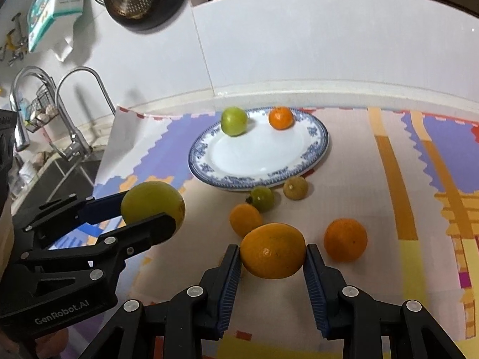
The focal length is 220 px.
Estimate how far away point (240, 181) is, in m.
0.27
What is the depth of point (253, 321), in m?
0.17
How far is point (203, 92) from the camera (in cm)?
42.6
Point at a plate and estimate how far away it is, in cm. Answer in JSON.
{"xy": [265, 156], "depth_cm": 31.7}
